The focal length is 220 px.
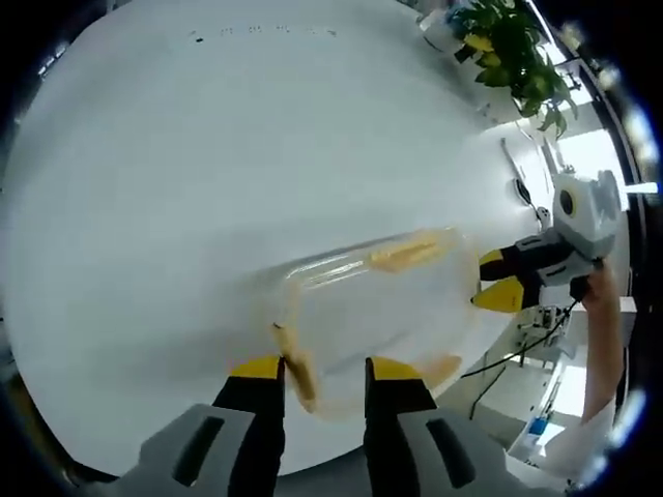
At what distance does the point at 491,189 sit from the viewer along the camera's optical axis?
319 millimetres

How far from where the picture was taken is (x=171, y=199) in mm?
150

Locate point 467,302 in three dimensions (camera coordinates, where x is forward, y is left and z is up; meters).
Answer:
(0.269, -0.203, -0.069)

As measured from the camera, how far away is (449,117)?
290 millimetres

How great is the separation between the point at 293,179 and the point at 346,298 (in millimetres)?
121

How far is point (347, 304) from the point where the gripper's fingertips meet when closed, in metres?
0.08

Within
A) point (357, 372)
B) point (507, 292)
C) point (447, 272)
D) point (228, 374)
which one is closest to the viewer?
point (507, 292)

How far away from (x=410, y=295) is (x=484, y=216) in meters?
0.21

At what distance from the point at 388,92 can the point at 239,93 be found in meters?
0.20

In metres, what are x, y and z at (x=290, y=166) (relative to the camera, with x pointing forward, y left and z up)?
(0.189, 0.036, 0.083)

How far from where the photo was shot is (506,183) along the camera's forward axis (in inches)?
13.96

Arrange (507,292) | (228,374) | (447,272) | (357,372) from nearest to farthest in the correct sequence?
(507,292) < (228,374) < (357,372) < (447,272)

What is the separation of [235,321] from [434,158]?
31.0 centimetres

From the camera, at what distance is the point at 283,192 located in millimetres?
186

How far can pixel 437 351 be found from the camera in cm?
24.5

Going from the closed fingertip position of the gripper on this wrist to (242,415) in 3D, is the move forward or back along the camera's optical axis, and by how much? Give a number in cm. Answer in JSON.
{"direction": "back", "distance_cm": 7.4}

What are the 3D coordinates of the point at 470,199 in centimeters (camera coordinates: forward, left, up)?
(28.6, -22.4, 8.9)

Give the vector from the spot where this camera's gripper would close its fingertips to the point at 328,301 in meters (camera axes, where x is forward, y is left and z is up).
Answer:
(0.072, -0.002, 0.008)

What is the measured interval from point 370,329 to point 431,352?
4.23 inches

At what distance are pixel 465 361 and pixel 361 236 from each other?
10.75 inches

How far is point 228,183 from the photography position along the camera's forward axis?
0.555ft

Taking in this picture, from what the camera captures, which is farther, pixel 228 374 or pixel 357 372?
pixel 357 372

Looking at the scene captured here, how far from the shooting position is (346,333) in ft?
0.66

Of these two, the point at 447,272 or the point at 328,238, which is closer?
the point at 328,238

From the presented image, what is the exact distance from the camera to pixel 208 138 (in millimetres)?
162

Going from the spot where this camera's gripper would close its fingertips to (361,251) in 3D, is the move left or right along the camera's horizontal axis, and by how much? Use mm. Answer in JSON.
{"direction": "right", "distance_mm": 33}

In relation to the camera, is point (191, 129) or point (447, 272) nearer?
point (191, 129)
